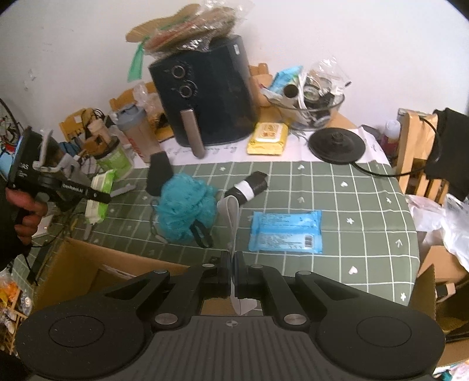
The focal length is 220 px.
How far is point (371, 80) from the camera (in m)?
0.610
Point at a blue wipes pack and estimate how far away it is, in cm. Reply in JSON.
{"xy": [274, 232], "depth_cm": 38.0}
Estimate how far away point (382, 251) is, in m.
0.315
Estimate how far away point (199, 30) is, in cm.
35.1
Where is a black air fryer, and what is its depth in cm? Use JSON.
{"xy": [204, 90], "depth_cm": 48.4}
